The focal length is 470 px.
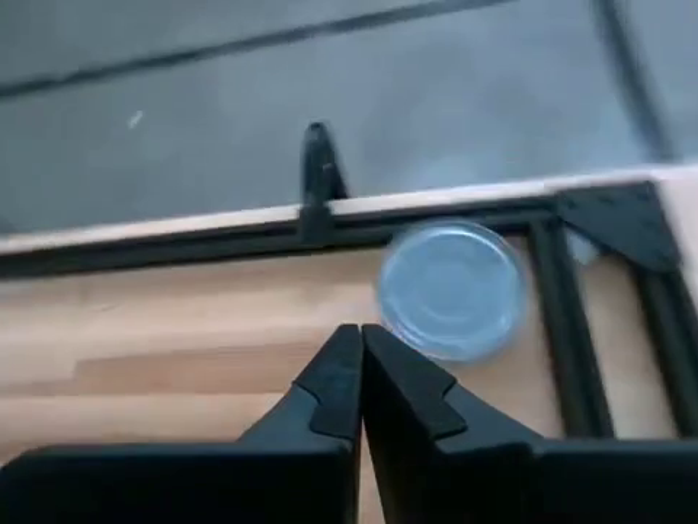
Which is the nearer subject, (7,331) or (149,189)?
(7,331)

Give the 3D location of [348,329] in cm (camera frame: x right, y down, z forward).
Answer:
(0.0, 1.5, 10.2)

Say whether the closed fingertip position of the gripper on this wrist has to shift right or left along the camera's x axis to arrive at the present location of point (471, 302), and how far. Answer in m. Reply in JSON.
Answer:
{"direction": "right", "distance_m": 0.068}

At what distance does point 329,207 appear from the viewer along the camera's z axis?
0.334 m

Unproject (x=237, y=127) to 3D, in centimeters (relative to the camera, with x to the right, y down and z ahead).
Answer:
(-38.2, -45.9, 158.7)

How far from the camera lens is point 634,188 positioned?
313mm

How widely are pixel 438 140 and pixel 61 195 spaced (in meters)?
1.294

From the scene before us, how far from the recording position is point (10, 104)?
187.3 cm

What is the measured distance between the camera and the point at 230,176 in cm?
149.4

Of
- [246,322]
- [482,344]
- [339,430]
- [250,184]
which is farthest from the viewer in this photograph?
[250,184]

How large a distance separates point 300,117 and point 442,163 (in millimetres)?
506

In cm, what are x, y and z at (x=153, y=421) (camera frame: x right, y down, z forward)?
(-13.4, 10.9, 31.2)

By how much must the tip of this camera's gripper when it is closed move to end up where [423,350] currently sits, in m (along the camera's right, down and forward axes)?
(0.039, 0.032, 0.166)

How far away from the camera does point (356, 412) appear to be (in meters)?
0.066

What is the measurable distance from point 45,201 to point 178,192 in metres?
0.523

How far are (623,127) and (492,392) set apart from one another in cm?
134.8

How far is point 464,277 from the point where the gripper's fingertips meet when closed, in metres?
0.194

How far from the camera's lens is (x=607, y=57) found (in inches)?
58.10

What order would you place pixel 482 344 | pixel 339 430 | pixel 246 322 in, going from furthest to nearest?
pixel 246 322
pixel 482 344
pixel 339 430

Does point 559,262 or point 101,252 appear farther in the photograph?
point 101,252

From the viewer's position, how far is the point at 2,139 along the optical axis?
178.6 cm

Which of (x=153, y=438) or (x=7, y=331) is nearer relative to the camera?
(x=153, y=438)

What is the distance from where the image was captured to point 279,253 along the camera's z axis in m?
0.350

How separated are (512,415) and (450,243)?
0.109 meters

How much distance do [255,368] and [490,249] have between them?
173 millimetres

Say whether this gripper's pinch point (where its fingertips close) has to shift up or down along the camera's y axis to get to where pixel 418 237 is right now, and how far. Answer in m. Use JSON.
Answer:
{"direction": "up", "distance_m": 0.035}

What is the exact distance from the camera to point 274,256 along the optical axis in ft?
1.151
